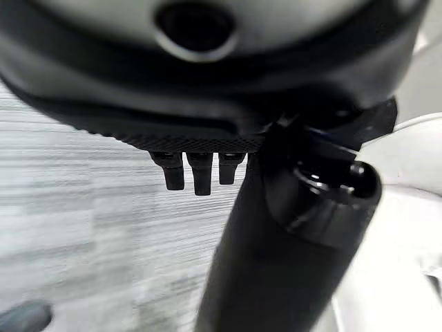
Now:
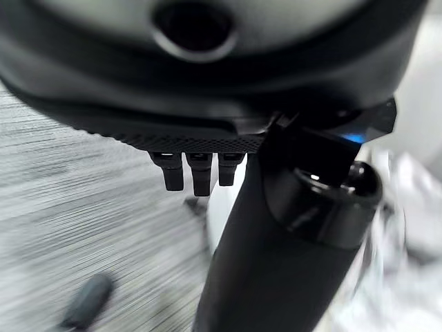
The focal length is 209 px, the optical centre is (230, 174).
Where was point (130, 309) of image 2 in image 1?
[176, 289]
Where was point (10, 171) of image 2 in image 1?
[108, 155]
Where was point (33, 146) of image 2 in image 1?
hidden
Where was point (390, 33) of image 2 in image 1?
on the gripper
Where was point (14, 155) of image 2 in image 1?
[113, 143]
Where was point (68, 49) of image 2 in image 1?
on the gripper
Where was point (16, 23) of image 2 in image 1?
on the gripper
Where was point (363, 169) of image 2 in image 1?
on the gripper
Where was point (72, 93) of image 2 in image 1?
on the gripper
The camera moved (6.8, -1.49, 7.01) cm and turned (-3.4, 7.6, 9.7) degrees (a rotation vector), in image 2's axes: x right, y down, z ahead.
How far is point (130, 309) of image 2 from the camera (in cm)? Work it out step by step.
Same point in image 1: (176, 289)
Lens distortion: small
With the camera's turn undone = (176, 289) rotated by (3.4, -7.6, -9.7) degrees = (167, 287)
Parallax in x = 167 - 130 = 37 px
Pixels from centre = 167 - 230 = -63 px
Depth = (focal length * move right - pixels from centre * move ahead) / parallax = (209 * 6.8 - (-63) * 7.01) / 37 = (1421.2 - (-441.63)) / 37 = 1862.83 / 37 = 50.3 cm
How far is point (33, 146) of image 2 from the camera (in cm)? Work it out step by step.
Same point in image 1: hidden, so can't triangulate
Depth by eye ≈ 48.1 cm
